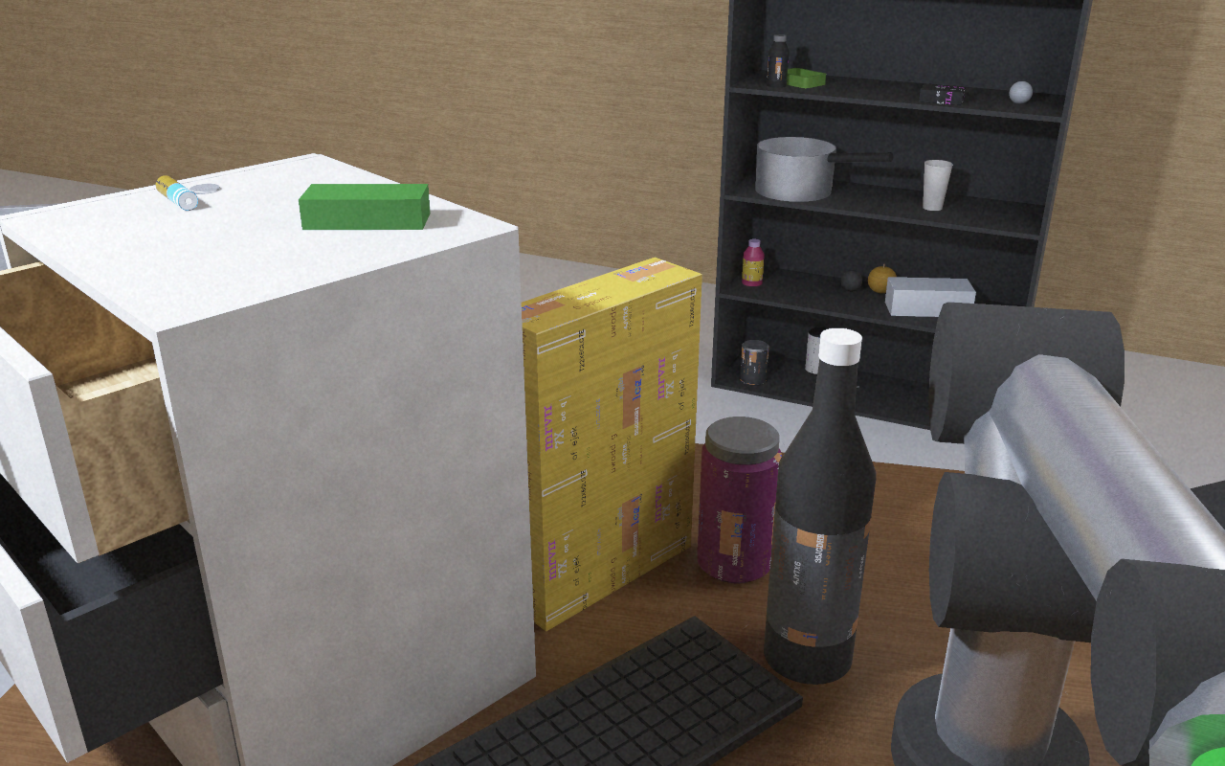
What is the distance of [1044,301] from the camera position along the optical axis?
3.27m

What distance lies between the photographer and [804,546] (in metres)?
0.84

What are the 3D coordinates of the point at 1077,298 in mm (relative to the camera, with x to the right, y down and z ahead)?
(1389, -253, 3225)

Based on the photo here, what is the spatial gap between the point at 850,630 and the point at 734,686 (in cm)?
10.7

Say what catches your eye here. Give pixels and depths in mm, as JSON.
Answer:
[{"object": "box", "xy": [610, 431], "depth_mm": 928}, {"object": "coin", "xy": [205, 189], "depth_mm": 808}]

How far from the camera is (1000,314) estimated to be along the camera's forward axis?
77.4 cm

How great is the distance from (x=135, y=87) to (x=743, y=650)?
431.7cm

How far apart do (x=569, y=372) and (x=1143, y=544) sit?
43.7cm

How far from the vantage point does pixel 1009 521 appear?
27.32 inches

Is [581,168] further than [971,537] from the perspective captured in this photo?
Yes

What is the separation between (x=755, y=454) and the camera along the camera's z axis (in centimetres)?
95.6

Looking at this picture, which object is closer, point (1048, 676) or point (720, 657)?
point (1048, 676)

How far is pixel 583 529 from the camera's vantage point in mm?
948

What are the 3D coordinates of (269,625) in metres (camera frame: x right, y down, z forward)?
(-0.221, 0.156, 0.695)

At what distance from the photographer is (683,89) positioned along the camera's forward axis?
11.370 feet

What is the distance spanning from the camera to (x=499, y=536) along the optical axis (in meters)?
0.82

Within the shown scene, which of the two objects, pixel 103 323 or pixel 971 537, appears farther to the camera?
pixel 103 323

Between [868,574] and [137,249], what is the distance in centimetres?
70.2
